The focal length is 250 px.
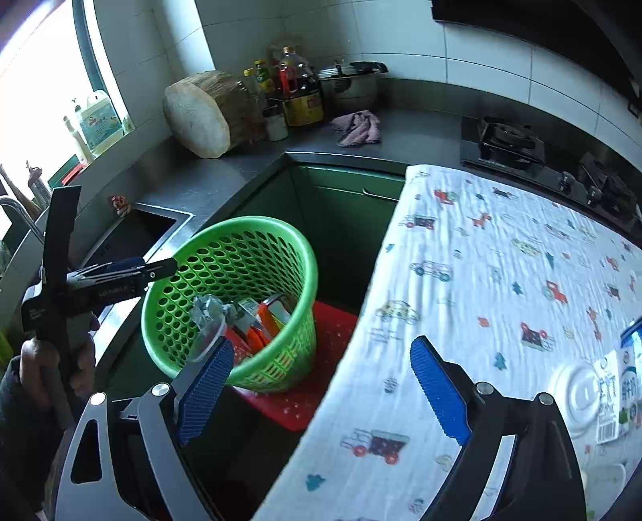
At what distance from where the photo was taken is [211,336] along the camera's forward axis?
0.372 m

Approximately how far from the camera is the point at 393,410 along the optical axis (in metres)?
0.188

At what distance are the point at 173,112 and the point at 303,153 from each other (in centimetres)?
50.4

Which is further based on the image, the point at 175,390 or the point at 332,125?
the point at 332,125

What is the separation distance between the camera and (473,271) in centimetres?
25.9

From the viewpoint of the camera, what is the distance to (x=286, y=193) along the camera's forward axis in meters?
0.658

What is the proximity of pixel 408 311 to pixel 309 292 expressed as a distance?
0.108 meters

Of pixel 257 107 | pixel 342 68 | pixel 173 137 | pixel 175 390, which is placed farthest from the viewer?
pixel 173 137

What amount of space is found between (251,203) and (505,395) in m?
0.590

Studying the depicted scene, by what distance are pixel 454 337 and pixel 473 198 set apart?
25.6cm

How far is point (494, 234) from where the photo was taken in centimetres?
28.8

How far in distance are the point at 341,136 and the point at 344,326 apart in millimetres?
491

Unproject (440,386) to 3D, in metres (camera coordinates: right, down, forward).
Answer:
(0.046, 0.044, 0.080)

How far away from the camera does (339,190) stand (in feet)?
2.030

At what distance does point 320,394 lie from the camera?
0.417 meters

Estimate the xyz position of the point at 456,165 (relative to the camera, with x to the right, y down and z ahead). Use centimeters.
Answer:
(29.7, -23.4, 44.1)

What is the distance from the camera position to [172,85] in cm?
47.9

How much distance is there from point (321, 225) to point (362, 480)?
686 millimetres

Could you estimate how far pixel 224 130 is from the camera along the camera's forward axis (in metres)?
0.542

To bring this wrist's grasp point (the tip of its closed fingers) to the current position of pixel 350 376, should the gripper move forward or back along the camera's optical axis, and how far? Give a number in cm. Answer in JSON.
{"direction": "forward", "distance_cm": 8.8}

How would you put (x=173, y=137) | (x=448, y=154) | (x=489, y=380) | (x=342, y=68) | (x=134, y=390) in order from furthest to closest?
1. (x=173, y=137)
2. (x=342, y=68)
3. (x=448, y=154)
4. (x=134, y=390)
5. (x=489, y=380)

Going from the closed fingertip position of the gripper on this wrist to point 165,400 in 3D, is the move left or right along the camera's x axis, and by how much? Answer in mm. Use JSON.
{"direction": "left", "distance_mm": 52}

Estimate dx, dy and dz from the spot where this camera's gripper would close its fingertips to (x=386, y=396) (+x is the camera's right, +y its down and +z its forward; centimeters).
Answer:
(5.9, 7.5, 6.9)

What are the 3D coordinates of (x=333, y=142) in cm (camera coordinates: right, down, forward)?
(3.6, -34.5, 58.7)

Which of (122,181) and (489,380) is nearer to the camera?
(489,380)

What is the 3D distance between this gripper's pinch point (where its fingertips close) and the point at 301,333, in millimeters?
189

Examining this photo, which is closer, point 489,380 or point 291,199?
point 489,380
